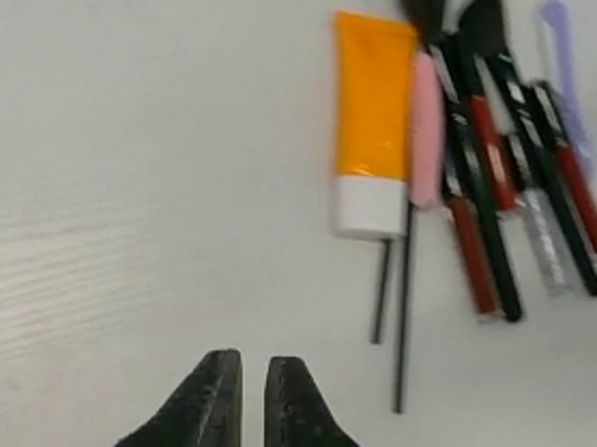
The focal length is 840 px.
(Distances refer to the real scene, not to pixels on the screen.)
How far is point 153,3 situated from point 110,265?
131 millimetres

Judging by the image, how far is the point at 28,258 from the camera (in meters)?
0.377

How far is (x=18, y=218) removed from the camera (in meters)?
0.379

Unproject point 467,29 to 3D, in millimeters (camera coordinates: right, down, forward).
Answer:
(89, -102, 452)

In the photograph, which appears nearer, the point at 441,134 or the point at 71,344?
the point at 71,344

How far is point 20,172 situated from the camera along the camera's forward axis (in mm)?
383

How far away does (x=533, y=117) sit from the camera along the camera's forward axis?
45.7 centimetres

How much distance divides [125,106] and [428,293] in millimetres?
176

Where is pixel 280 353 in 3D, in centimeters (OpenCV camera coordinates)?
(-0.9, 6.3, 40.0)

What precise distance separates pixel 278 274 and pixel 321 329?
1.35 inches

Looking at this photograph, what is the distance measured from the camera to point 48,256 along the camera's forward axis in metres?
0.379

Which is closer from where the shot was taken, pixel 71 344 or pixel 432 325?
pixel 71 344

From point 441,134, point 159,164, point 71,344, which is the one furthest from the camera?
point 441,134

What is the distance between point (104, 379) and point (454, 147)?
8.26 inches

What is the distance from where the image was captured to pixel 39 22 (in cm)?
39.9

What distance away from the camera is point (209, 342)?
15.42 inches

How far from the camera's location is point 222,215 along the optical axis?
0.405m

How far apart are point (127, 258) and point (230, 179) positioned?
6.3 cm

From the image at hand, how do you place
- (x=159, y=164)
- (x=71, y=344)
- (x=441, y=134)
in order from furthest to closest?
1. (x=441, y=134)
2. (x=159, y=164)
3. (x=71, y=344)

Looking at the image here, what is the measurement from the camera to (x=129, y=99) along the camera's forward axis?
40.4cm

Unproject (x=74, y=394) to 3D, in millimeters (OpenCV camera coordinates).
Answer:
(-100, 77, 370)

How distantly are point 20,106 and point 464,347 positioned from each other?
0.246m
